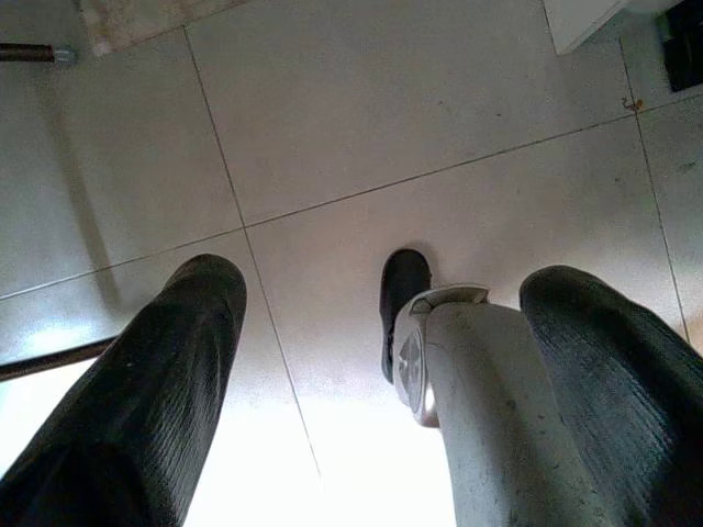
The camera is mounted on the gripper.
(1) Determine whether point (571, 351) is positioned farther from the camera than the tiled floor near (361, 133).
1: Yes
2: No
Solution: 2: No
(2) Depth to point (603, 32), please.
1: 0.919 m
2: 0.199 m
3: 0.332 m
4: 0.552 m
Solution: 4: 0.552 m
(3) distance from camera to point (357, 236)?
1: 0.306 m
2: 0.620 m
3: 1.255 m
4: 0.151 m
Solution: 2: 0.620 m
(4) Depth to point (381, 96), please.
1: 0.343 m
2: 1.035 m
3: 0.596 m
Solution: 3: 0.596 m
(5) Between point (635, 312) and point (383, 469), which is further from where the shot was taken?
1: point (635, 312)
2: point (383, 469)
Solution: 2: point (383, 469)
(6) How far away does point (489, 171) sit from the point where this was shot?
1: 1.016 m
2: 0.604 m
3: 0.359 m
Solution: 2: 0.604 m
